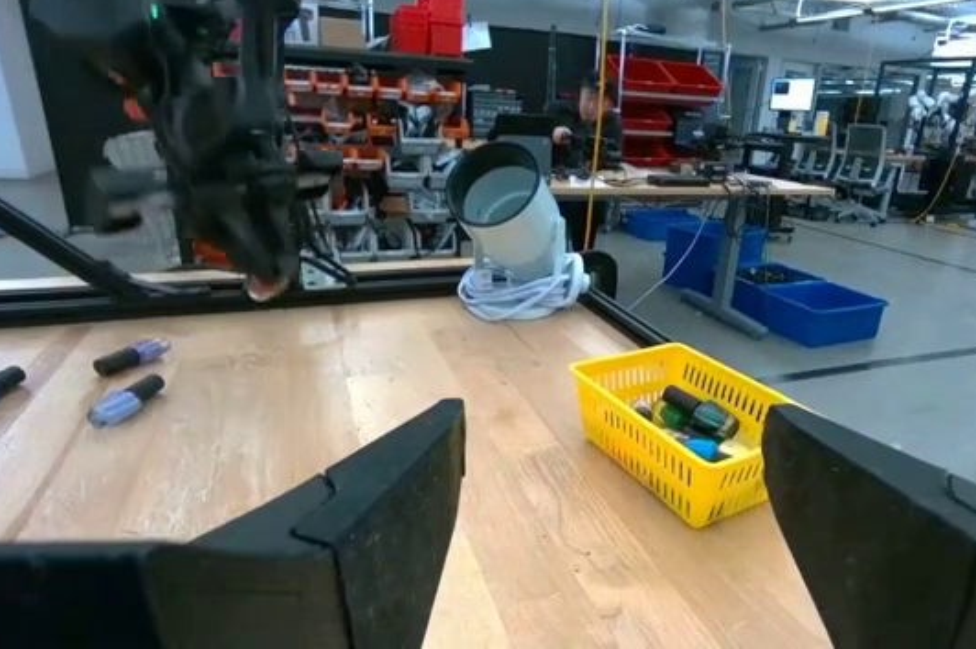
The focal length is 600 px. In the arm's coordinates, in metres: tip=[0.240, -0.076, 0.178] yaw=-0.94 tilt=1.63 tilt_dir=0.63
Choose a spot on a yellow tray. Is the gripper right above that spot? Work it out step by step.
Yellow tray: pixel (705, 490)
Where the gripper would land: below the image
Gap right in the image ≈ 0.085 m
Gap up in the image ≈ 0.199 m
Image right, in the arm's axes = (cos(yaw), sin(yaw)) = (cos(-0.94), sin(-0.94)) = (0.590, -0.808)
Image up, in the arm's axes = (-sin(yaw), cos(yaw)) = (0.808, 0.590)
Move = gap right · image right + gap up · image up = 0.085 · (0.590, -0.808) + 0.199 · (0.808, 0.590) = (0.211, 0.049) m
Target = tip + move = (0.240, -0.076) + (0.211, 0.049) = (0.451, -0.027) m
Distance to move = √(0.211² + 0.049²) = 0.217 m
Lined up (within 0.02 m)? 0.217 ≥ 0.02, so no
